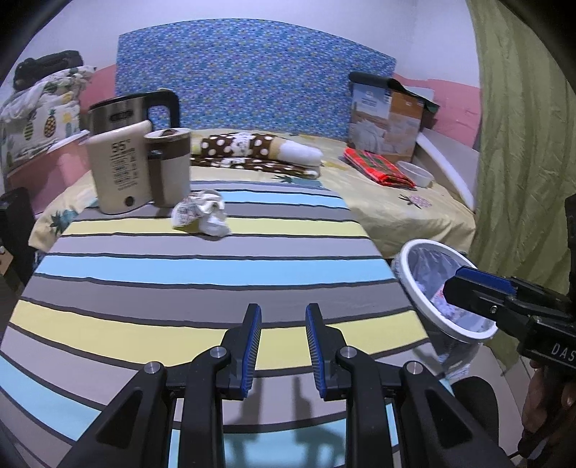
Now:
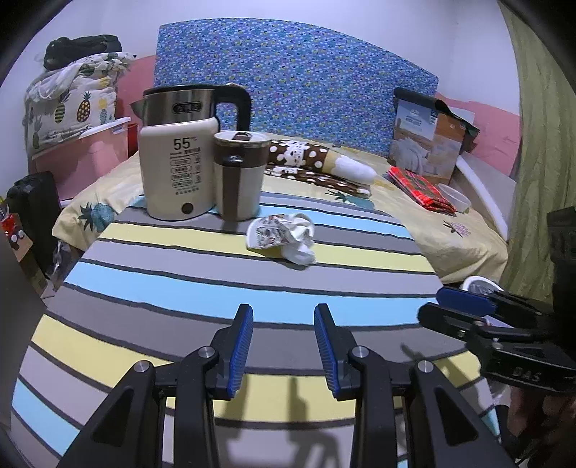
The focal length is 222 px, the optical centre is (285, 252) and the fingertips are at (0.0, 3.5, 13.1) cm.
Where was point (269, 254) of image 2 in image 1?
[190, 230]
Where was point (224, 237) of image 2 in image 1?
[156, 221]
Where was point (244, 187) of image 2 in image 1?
[168, 176]
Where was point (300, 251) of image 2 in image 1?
[211, 223]
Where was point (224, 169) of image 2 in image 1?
[149, 162]
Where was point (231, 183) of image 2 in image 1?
[155, 173]
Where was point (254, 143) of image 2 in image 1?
[174, 137]
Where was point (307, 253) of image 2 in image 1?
[218, 224]
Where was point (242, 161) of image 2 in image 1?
[162, 154]
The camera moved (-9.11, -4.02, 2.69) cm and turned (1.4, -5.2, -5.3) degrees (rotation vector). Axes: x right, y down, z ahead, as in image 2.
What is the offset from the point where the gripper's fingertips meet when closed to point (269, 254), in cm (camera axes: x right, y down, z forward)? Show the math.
Match in image 1: (190, 230)
Lens distortion: too large to triangulate
Estimated depth ≈ 30.6 cm
Right of the camera = (x - centre x) × depth / focal length = (269 - 285) × 30.6 / 222 = -2.2 cm
Down from the camera = (y - centre y) × depth / focal length = (254 - 252) × 30.6 / 222 = 0.3 cm
Offset = (right, down, depth) - fingertips = (-2.2, 0.3, 30.6) - (0.0, 3.5, 13.1) = (-2.2, -3.2, 17.5) cm
Between the fingers? no
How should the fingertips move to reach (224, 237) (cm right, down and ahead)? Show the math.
Match in image 1: (156, 221)
Lens distortion: too large to triangulate
Estimated depth ≈ 32.1 cm
Right of the camera ≈ -9.0 cm
Down from the camera ≈ -2.2 cm
Offset = (right, down, depth) - fingertips = (-9.0, -2.2, 32.1) - (0.0, 3.5, 13.1) = (-9.0, -5.7, 19.0) cm
Between the fingers? no
